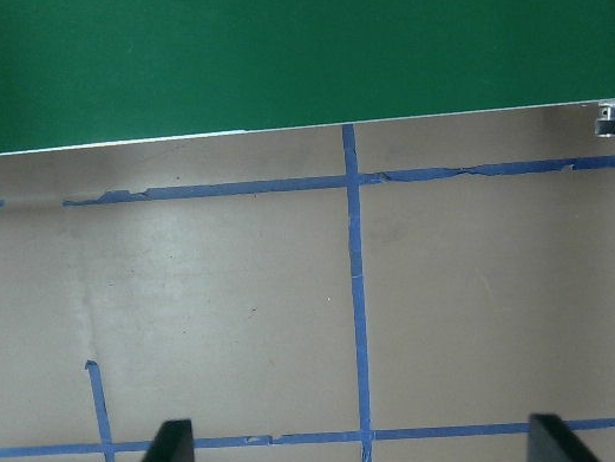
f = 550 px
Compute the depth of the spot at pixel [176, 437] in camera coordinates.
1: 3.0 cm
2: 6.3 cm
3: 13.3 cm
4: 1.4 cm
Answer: 3
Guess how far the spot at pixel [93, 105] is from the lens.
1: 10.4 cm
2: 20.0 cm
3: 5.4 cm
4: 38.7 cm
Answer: 4
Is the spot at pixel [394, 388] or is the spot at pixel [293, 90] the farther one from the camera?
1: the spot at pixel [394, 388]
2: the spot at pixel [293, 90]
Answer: 1
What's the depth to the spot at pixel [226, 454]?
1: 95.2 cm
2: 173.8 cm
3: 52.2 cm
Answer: 3
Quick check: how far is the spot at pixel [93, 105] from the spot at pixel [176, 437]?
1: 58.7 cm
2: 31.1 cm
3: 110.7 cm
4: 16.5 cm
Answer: 2
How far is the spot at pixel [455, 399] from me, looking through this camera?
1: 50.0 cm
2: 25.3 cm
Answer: 1
